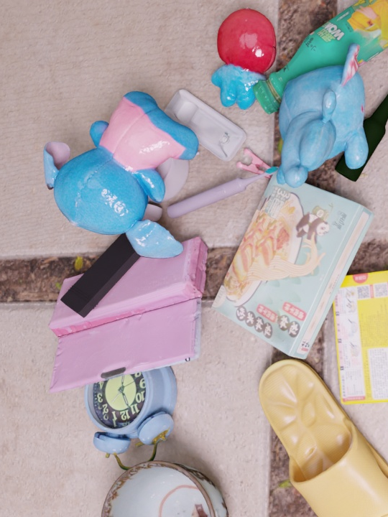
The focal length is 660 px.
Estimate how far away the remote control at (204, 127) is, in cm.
91.1
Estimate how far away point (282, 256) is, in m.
0.783
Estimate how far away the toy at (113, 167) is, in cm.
83.9
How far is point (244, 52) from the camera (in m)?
0.853
